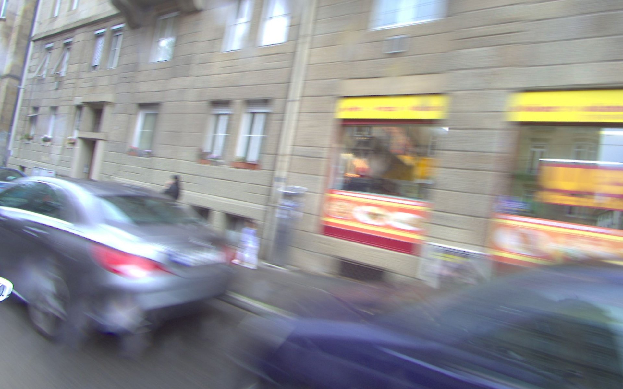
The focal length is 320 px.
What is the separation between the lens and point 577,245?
494 centimetres

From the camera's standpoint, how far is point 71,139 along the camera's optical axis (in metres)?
13.7

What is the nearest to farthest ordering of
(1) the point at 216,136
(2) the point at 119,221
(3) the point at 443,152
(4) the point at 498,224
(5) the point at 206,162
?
(2) the point at 119,221 < (4) the point at 498,224 < (3) the point at 443,152 < (5) the point at 206,162 < (1) the point at 216,136

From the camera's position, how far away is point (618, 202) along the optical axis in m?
4.75

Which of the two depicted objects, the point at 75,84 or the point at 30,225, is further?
the point at 75,84

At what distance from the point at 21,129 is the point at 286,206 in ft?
59.1

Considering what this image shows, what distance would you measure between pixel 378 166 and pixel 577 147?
518cm

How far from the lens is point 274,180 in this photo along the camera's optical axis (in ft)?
25.2

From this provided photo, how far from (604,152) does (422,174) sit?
4951 millimetres

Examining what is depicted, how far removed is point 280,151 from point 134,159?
6.43m

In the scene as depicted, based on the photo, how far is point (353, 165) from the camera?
30.4 ft

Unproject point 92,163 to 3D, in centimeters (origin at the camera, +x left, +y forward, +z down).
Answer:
(905, 1316, -158)

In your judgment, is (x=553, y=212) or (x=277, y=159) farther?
(x=277, y=159)

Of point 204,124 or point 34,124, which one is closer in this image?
point 204,124

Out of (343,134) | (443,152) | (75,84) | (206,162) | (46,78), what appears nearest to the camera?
(443,152)

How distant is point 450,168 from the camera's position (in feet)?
18.9

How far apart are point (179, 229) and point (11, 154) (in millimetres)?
23730

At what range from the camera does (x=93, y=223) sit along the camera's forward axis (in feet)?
9.67

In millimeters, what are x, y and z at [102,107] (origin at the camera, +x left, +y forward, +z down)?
(8342, 12706, -3676)

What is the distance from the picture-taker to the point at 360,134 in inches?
291

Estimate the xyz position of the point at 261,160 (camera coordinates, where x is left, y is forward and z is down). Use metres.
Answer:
(1.31, 8.14, -1.04)

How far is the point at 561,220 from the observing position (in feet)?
18.8

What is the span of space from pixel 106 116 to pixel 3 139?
12.9 m
